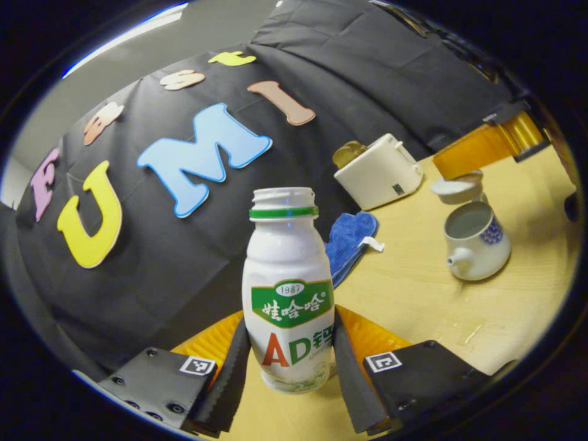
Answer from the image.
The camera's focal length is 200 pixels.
**Based on this photo, what's the distance between the surface at (248, 90) and the surface at (348, 110)?**
about 0.351 meters

**Let me know the depth of the surface at (158, 209).**
about 0.412 meters

**At what distance from the camera does the surface at (248, 90) appear?**
about 0.523 meters

**What depth would a depth sensor at the camera report for the surface at (348, 110)?**
about 0.552 meters

